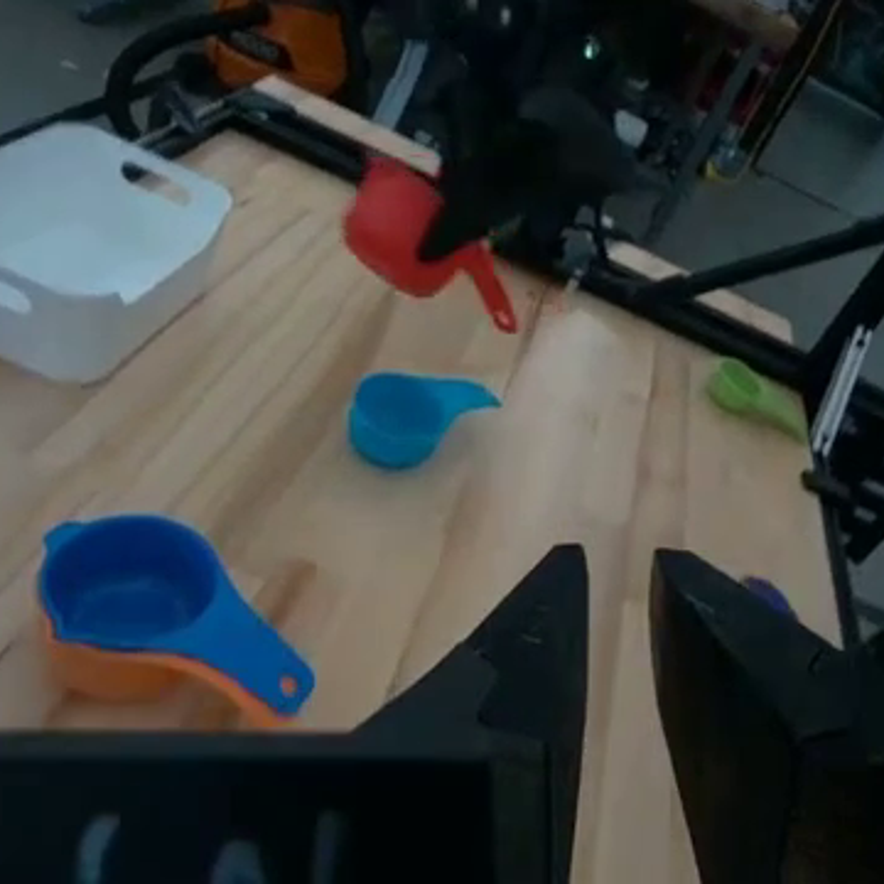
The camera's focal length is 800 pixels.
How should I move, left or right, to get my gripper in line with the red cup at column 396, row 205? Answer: left
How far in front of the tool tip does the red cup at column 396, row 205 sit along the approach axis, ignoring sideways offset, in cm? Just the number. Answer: 34.1
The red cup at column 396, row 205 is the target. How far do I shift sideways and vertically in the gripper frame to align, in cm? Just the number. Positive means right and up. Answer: (-9.7, 3.4)
